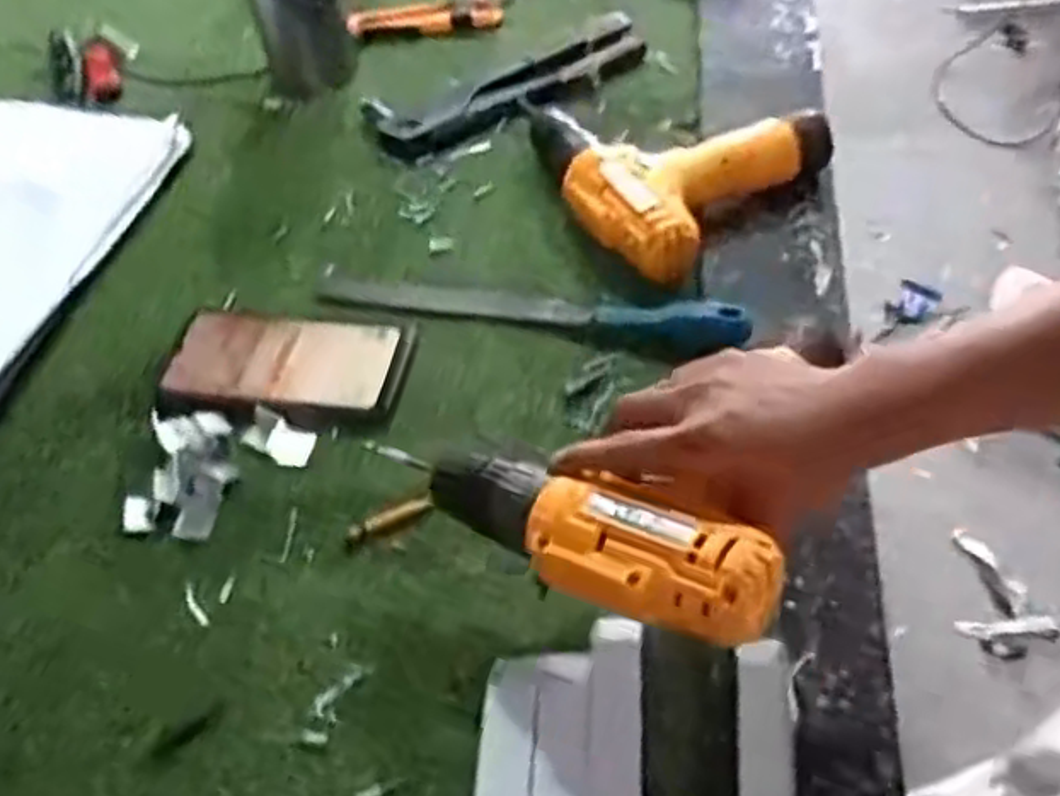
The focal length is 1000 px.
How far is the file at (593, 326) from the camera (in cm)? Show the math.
Edge pixels: (318, 299), (751, 326)
Physical size across the line of sight: about 30.0 cm
Size in pixels = sqrt((751 - 318)^2 + (326 - 299)^2) = 434 px
Depth = focal length * physical size / size in pixels = 1000 * 30.0 / 434 = 69.1 cm
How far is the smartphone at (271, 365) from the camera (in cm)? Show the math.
Edge pixels: (168, 359), (404, 378)
Physical size across the line of sight: about 16.1 cm
Size in pixels = sqrt((404 - 168)^2 + (378 - 359)^2) = 237 px
Depth = focal length * physical size / size in pixels = 1000 * 16.1 / 237 = 67.9 cm
